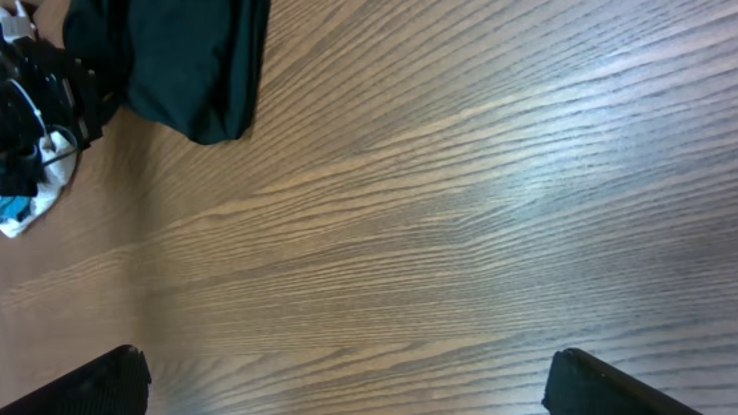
1. Camera-to-point at [61, 15] range? (Unit: centimetres) Answer in a sentence.
From the look of it, the point at [61, 15] is 57.9 centimeters from the camera.
2. Camera-to-point at [354, 210] range? (Unit: centimetres) Answer in a sentence.
From the look of it, the point at [354, 210] is 36.9 centimeters from the camera.
3. Camera-to-point at [257, 153] range? (Unit: centimetres) Answer in a sentence.
From the look of it, the point at [257, 153] is 41.9 centimeters from the camera.
4. Camera-to-point at [337, 103] range? (Unit: centimetres) Answer in a sentence.
From the look of it, the point at [337, 103] is 36.6 centimeters from the camera.
